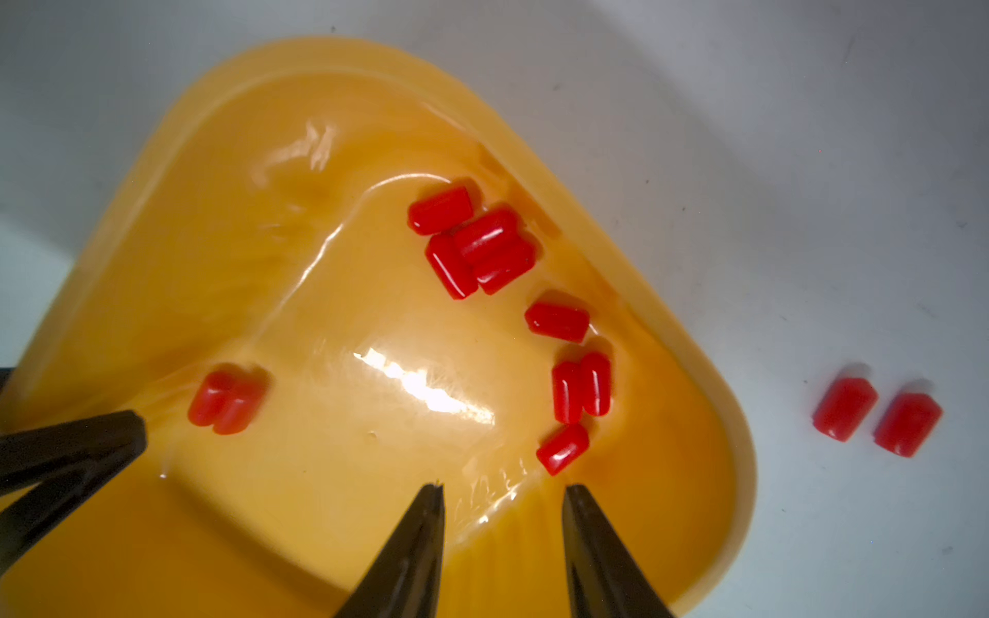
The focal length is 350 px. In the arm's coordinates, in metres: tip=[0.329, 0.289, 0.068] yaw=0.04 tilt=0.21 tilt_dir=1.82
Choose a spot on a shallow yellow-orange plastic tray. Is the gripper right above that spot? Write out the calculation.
Shallow yellow-orange plastic tray: at (252, 256)
Where the gripper would land: (503, 397)
Offset right in the image: about -0.090 m
Offset up in the image: about 0.058 m
Image right, in the arm's axes = (cos(yaw), sin(yaw)) = (cos(0.04), sin(0.04)) = (0.999, 0.040)
Image up, in the arm's axes = (-sin(yaw), cos(yaw)) = (-0.040, 0.999)
Move = offset right * image right + offset up * image up = -0.090 * (0.999, 0.040) + 0.058 * (-0.040, 0.999) = (-0.092, 0.054) m
Target = tip + move = (0.329, 0.289) + (-0.092, 0.054) = (0.237, 0.343) m
Distance to move = sqrt((-0.092)^2 + 0.054^2) = 0.107 m
Lined up (within 0.02 m)? 0.107 >= 0.02, so no
